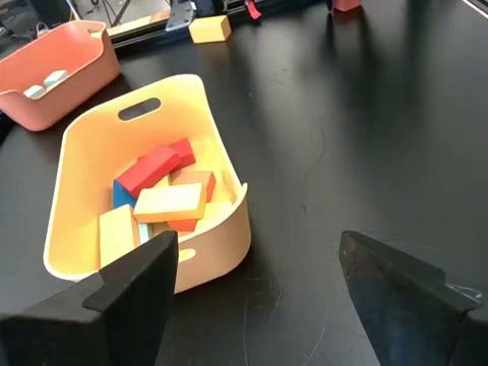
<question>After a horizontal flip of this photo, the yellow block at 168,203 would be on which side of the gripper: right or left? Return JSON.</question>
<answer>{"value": "right"}</answer>
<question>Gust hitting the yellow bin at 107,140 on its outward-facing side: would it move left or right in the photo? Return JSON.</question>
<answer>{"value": "right"}</answer>
